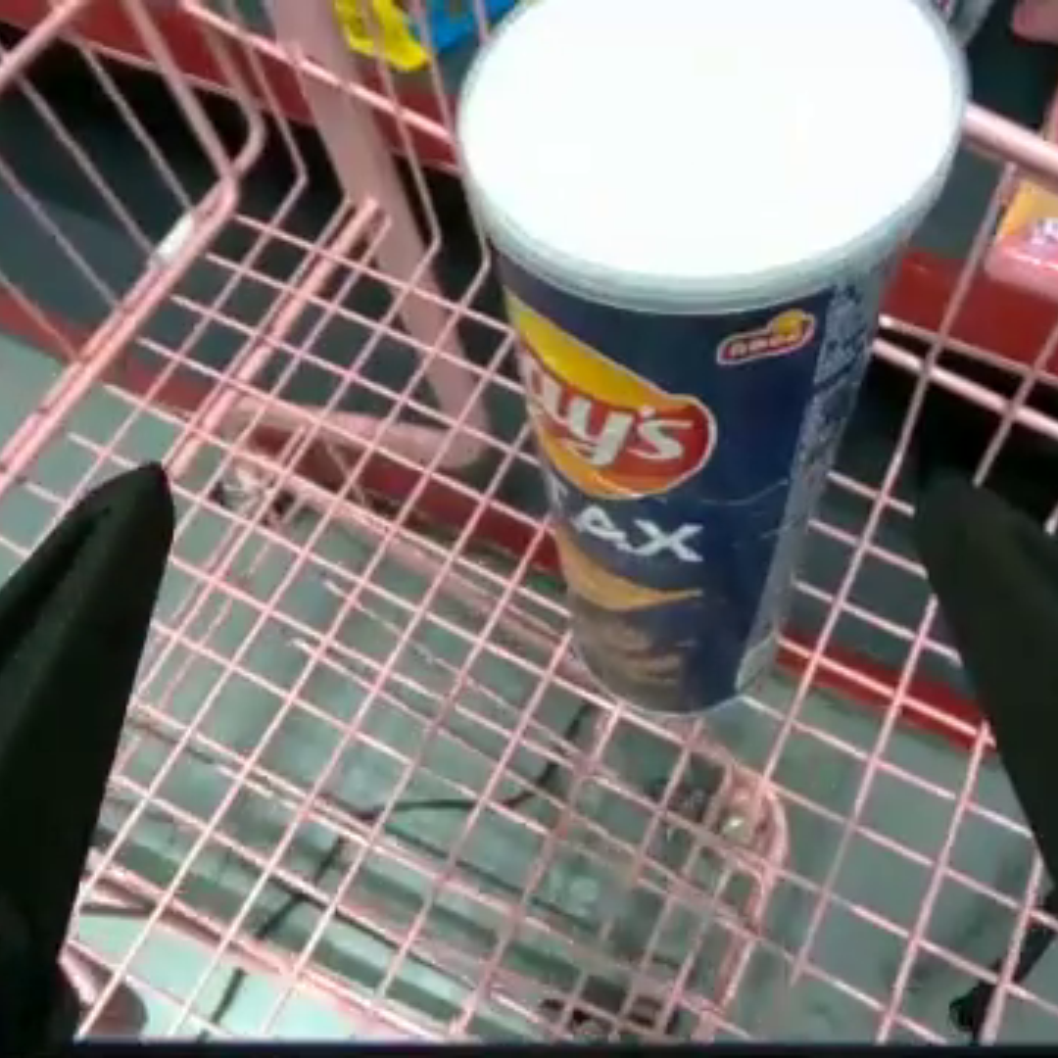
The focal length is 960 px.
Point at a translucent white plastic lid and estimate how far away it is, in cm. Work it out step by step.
Location: (709, 136)
Edge pixels: (462, 155), (950, 155)
Size in the image = 950 - 462 = 488 px
Physical size ≈ 6.3 cm
Distance = focal length * physical size / size in the image = 960 * 6.3 / 488 = 12.4 cm
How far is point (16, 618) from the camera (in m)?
0.097
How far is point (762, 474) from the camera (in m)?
0.164
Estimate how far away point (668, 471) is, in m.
0.160
